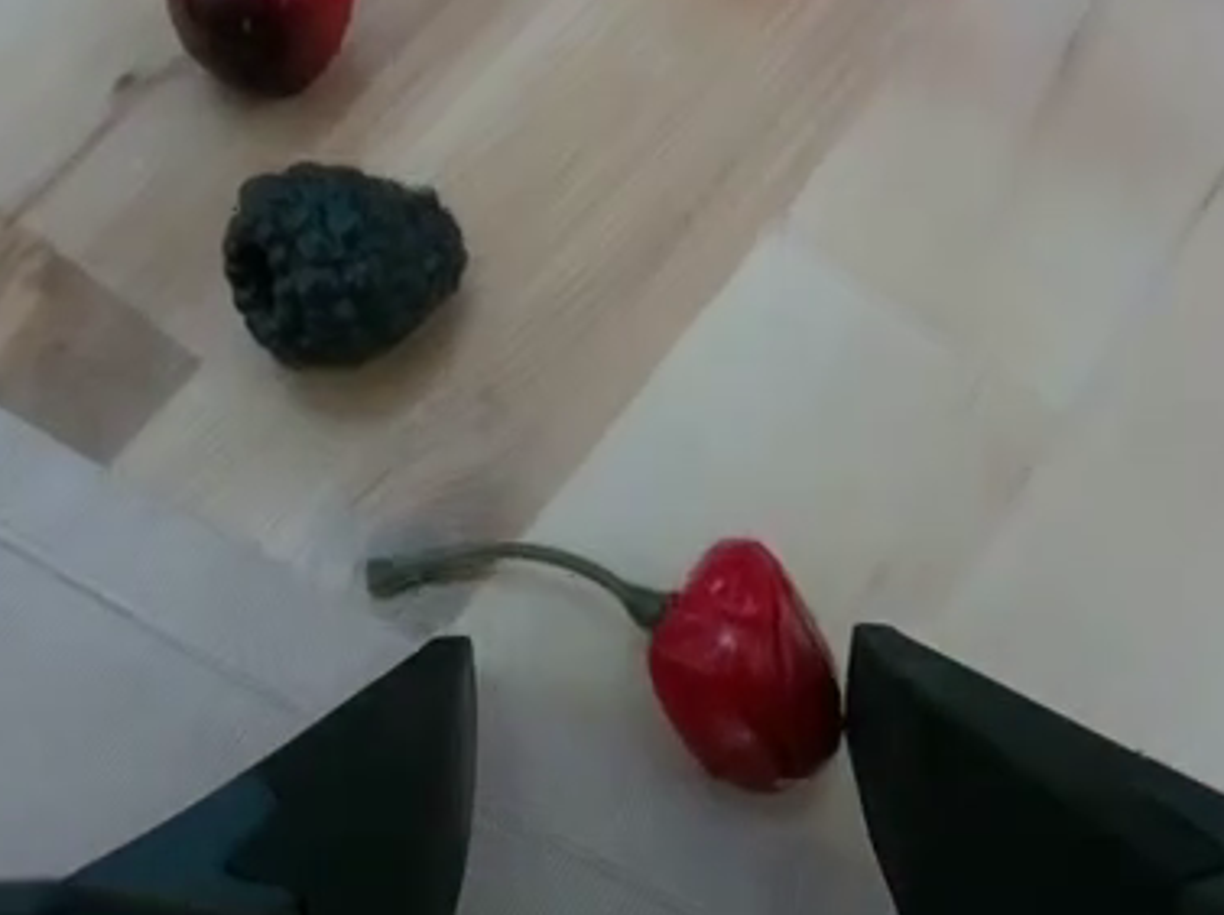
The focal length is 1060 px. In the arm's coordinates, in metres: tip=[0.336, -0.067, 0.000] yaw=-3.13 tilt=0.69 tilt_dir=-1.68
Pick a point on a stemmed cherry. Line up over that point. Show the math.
Stemmed cherry: pixel (738, 657)
Where the gripper would land: (656, 676)
Offset right in the image ~ 0.008 m
Offset up in the image ~ 0.001 m
Image right, in the arm's axes = (cos(yaw), sin(yaw)) = (cos(-3.13), sin(-3.13)) = (-1.000, -0.012)
Image up, in the arm's axes = (-sin(yaw), cos(yaw)) = (0.012, -1.000)
Move = offset right * image right + offset up * image up = 0.008 * (-1.000, -0.012) + 0.001 * (0.012, -1.000) = (-0.008, -0.001) m
Goal = tip + move = (0.336, -0.067) + (-0.008, -0.001) = (0.328, -0.068) m
Length of the move = sqrt((-0.008)**2 + (-0.001)**2) = 0.008 m
Already lined up (within 0.02 m)? 0.008 < 0.02, so yes
